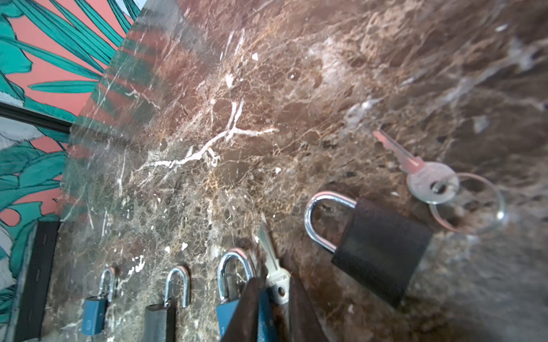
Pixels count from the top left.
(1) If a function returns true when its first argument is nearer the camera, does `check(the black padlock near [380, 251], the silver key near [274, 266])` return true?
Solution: yes
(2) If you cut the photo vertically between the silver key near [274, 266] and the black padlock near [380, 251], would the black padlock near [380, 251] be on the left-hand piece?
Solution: no
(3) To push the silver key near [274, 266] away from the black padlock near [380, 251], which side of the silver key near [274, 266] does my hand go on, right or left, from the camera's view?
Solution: right
